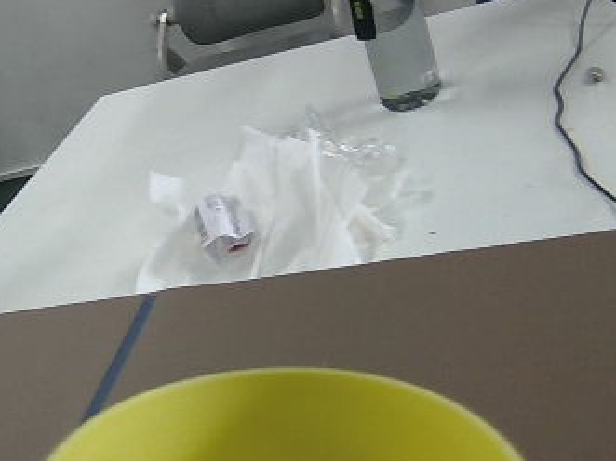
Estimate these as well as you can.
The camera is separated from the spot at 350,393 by 14.4 cm.
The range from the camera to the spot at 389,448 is 14.1 cm.
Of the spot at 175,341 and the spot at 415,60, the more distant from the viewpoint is the spot at 415,60.
